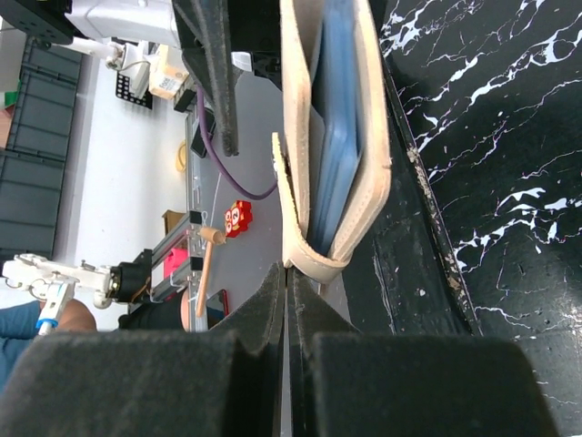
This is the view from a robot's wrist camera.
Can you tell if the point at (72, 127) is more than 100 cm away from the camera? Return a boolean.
True
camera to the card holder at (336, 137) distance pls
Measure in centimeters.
8.8 cm
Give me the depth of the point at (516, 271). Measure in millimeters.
278 mm
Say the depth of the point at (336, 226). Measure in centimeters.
10.7 cm
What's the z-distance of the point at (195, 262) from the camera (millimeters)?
757 mm
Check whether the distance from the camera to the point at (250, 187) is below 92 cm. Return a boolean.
True
